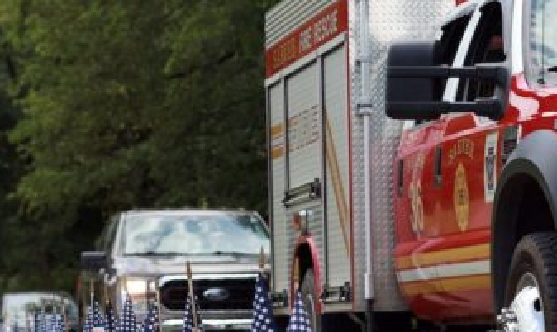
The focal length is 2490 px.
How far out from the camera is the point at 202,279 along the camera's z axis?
27.1 meters

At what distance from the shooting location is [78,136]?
1735 inches

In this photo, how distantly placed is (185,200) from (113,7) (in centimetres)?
350

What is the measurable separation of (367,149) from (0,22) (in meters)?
33.7

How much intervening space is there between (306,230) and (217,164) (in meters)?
24.1

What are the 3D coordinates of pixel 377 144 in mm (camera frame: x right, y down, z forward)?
(612, -133, 15367)

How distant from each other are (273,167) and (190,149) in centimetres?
2329

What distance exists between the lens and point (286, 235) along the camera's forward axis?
17.8 metres

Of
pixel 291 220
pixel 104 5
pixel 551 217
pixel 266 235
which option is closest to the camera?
pixel 551 217

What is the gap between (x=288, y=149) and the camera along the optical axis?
1777 centimetres

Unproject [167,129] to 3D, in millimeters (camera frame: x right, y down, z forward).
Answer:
(-1850, -609, 41826)

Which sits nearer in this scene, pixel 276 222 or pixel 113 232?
pixel 276 222

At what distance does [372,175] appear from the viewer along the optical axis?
15308 mm

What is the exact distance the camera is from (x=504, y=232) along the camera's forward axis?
12783 mm

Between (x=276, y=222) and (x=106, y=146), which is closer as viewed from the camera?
(x=276, y=222)

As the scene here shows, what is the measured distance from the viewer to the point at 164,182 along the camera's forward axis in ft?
139

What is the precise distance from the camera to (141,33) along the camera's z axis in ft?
136

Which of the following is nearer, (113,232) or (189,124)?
(113,232)

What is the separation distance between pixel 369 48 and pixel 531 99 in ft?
10.1

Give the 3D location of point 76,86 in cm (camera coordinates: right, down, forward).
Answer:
(-343, -135, 4267)

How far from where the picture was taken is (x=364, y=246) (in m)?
15.4

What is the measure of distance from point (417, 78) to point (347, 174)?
2.75 m

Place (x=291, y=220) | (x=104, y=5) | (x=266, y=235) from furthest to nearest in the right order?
(x=104, y=5)
(x=266, y=235)
(x=291, y=220)
